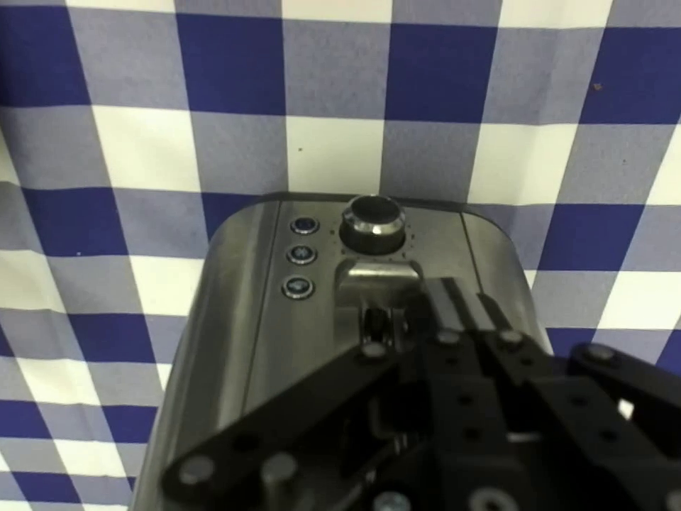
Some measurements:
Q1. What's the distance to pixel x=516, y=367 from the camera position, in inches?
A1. 4.6 in.

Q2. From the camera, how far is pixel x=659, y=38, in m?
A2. 0.205 m.

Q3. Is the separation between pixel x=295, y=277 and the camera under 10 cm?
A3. No.

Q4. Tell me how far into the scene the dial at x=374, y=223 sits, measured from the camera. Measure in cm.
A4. 19.8 cm.

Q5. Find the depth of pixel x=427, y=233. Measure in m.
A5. 0.212 m.

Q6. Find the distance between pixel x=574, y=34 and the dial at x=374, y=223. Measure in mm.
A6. 110 mm.

